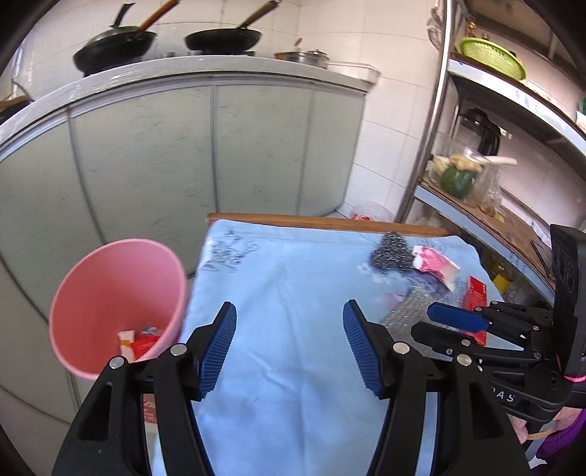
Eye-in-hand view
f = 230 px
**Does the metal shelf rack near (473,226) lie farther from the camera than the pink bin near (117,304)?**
Yes.

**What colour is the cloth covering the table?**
The cloth on the table is light blue.

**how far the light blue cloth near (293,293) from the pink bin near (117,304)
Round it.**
Roughly 13 inches.

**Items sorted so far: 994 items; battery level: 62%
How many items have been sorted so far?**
So far, 994 items have been sorted.

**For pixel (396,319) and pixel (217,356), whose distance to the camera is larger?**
Pixel (396,319).

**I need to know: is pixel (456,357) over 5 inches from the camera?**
No.

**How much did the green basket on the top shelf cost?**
The photo doesn't show what the basket cost, so I can't tell.

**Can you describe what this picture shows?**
Two black gripper arms reach over a table covered with a cloth that has several small items at its far right, with a round tub on the left, pans on a curved counter behind and a metal-framed shelf on the right.

